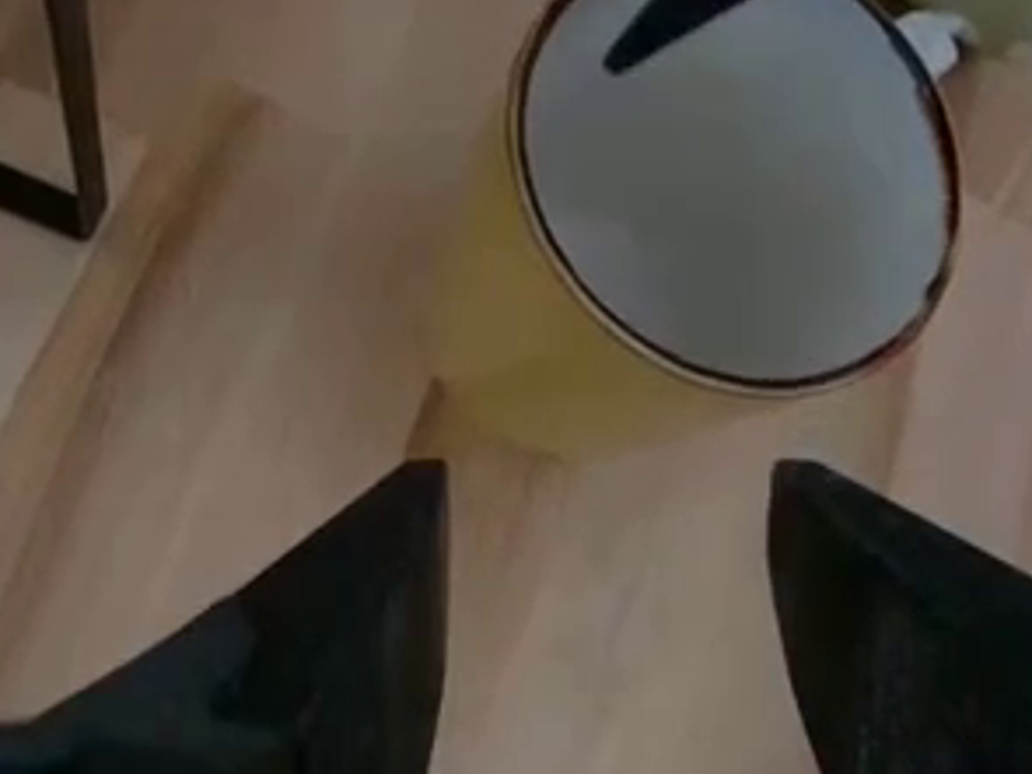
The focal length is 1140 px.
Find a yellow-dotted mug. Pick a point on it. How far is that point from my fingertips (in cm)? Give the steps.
Where the fingertips would meet: pixel (631, 524), depth ≈ 11.0 cm
Yellow-dotted mug: pixel (701, 257), depth ≈ 21.5 cm
Ahead = object depth − fingertip depth = 21.5 − 11.0 = 10.5 cm
Right of the fingertips ≈ 2.3 cm
Down from the fingertips ≈ -3.2 cm
Straight-line distance = √(ahead² + right² + down²) = √(10.5² + 2.3² + (-3.2)²) = 11.2 cm
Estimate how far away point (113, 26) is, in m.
0.309
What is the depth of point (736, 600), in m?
0.317
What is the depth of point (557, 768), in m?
0.290
